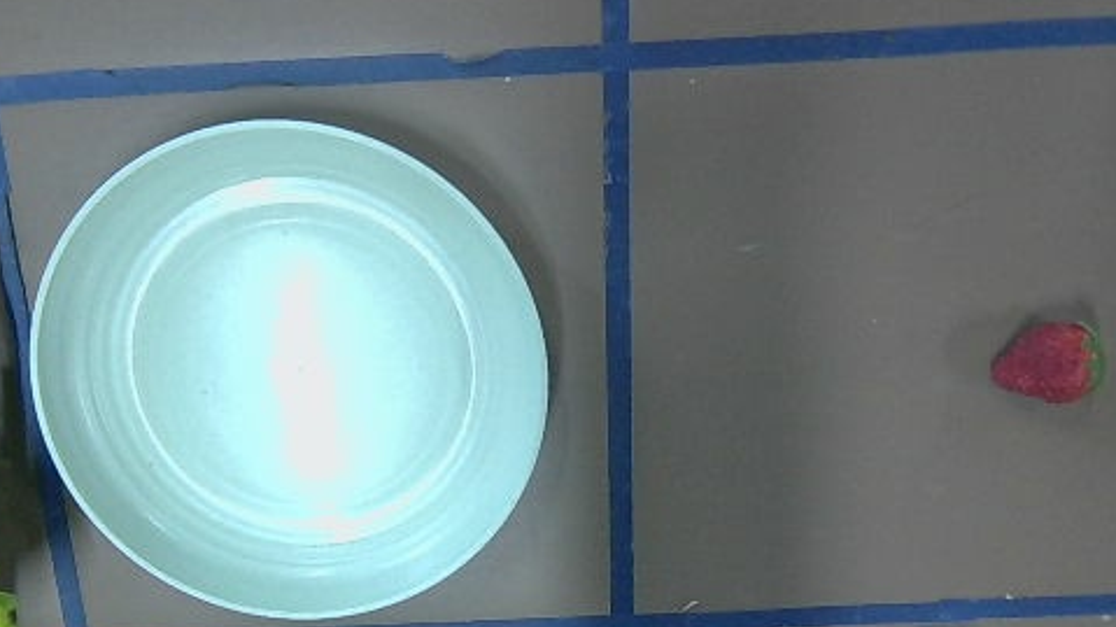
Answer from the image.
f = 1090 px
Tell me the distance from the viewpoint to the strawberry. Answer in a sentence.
The depth is 411 millimetres.
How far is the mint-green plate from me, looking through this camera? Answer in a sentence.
It's 427 millimetres away.
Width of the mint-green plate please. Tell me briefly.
About 194 millimetres.
